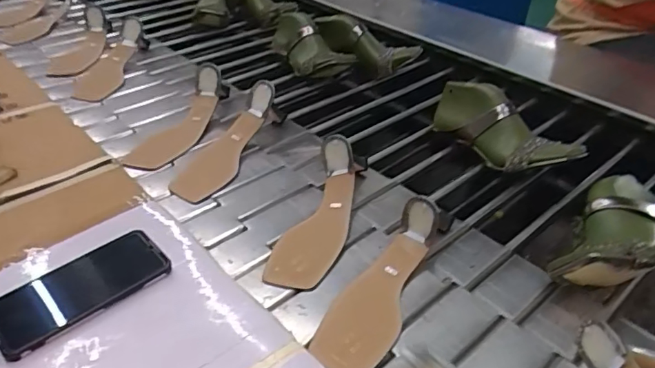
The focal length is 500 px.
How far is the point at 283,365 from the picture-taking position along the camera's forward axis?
17.57 inches

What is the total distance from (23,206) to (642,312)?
0.89 m

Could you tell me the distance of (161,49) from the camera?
1.07 metres

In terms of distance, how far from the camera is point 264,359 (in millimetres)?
453

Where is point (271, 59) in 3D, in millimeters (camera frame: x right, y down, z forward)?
(-117, -262, 1056)

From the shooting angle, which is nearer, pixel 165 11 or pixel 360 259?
pixel 360 259

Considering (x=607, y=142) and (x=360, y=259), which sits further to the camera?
(x=607, y=142)

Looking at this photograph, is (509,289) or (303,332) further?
(509,289)

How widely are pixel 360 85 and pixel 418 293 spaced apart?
1.785 ft

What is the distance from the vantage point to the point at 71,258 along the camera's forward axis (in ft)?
1.74

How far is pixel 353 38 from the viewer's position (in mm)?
1015

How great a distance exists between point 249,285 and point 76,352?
18.6 centimetres

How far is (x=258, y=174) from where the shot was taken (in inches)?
29.59

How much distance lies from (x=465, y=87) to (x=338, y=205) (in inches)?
12.44

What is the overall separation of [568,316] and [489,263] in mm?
101

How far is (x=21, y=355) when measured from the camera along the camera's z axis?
44.8 cm

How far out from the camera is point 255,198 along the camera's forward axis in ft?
2.32

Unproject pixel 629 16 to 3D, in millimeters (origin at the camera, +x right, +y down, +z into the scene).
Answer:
(686, -381, 1141)

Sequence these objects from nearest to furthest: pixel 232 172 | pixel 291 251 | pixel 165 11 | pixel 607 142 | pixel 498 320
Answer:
pixel 498 320 < pixel 291 251 < pixel 232 172 < pixel 607 142 < pixel 165 11

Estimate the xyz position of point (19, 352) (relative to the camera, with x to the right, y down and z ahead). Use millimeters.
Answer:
(-273, 150, 446)

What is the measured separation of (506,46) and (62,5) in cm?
112.1

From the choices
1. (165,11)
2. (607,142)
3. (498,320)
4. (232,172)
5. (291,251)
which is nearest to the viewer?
(498,320)

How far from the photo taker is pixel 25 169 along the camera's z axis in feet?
2.20
